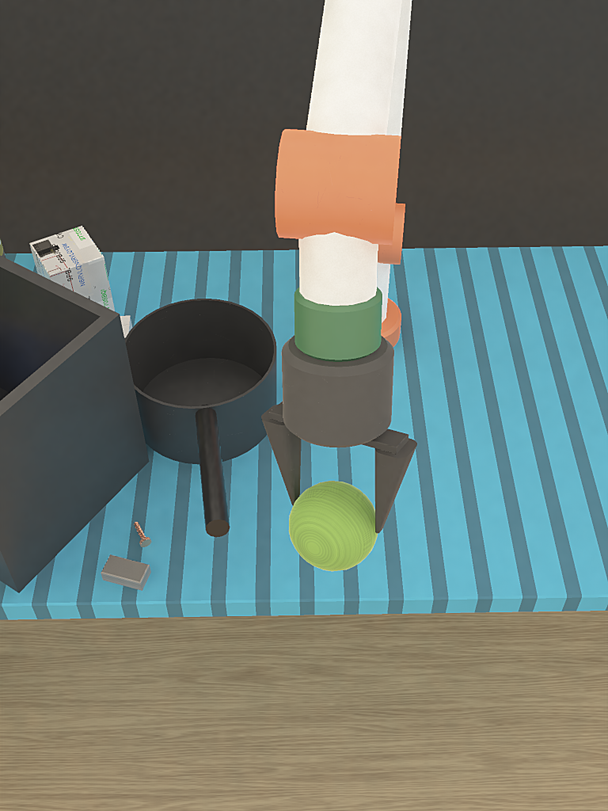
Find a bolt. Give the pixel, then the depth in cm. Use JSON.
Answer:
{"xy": [144, 539], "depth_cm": 96.5}

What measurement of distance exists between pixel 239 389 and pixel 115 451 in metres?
0.193

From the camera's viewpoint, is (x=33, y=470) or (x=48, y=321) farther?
(x=48, y=321)

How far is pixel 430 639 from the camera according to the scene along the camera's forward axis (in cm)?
175.2

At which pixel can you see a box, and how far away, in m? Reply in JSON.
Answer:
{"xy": [74, 264], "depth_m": 1.129}

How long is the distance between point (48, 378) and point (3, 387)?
308 mm

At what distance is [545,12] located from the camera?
1.267m

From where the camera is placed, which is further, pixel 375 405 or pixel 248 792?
pixel 248 792

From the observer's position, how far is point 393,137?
0.579 m

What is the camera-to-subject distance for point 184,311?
109.3 cm

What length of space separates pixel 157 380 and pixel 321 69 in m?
0.580

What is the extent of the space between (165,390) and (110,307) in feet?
0.517

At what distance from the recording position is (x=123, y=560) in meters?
0.944

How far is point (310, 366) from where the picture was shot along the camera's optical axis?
2.058 ft

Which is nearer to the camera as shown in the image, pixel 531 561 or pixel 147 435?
pixel 531 561

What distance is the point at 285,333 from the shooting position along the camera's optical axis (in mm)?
1184

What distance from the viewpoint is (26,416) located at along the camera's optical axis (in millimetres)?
831

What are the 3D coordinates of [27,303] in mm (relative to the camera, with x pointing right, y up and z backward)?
(-277, 102, -948)

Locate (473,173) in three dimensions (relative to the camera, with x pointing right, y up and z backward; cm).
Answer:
(25.9, 35.7, -145.3)
